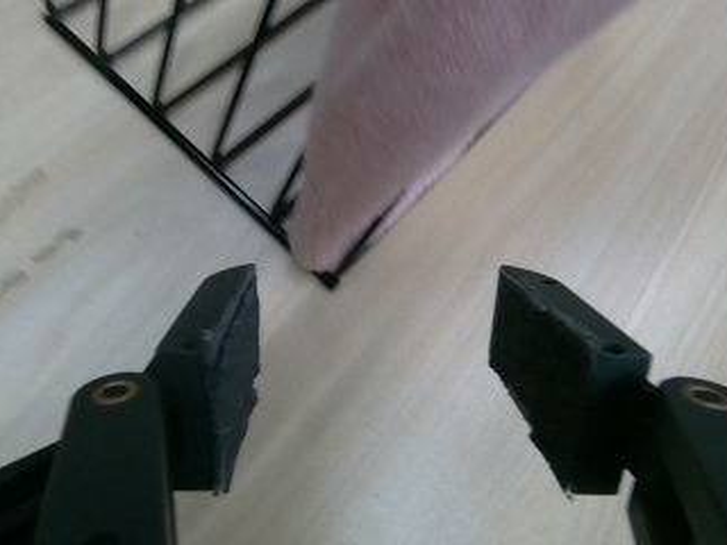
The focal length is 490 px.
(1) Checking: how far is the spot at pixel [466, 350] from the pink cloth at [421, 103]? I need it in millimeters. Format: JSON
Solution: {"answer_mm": 117}
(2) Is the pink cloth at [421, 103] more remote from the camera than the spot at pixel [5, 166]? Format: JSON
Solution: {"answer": false}
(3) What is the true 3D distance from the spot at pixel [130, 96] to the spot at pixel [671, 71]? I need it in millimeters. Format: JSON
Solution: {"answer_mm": 256}
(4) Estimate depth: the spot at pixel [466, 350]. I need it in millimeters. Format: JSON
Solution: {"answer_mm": 189}
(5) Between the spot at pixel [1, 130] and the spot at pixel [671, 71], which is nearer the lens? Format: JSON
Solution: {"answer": "spot at pixel [1, 130]"}
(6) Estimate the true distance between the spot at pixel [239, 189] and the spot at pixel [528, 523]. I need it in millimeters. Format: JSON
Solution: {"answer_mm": 160}
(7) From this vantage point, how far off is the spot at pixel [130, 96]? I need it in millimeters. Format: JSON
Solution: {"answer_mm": 189}
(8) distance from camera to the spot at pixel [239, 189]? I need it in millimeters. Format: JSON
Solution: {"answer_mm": 187}
